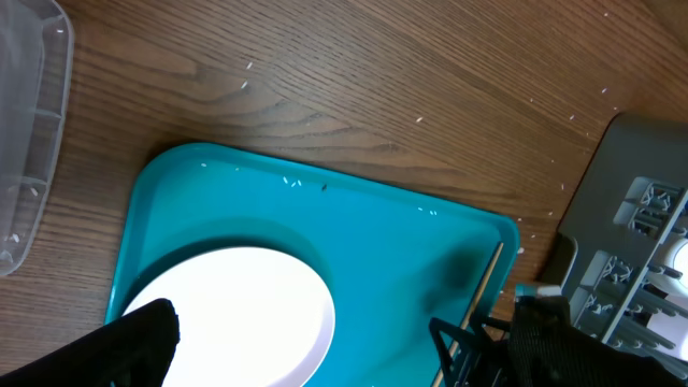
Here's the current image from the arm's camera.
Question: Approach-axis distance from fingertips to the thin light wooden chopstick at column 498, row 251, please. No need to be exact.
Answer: 28cm

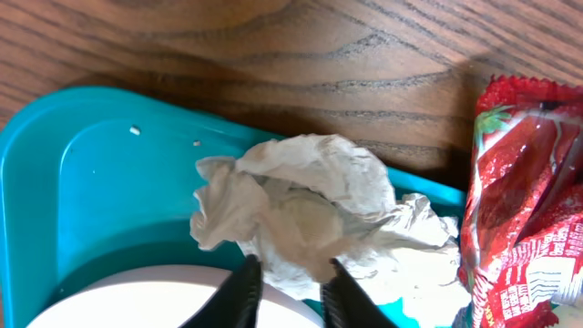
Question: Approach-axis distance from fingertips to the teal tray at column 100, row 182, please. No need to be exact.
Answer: 4cm

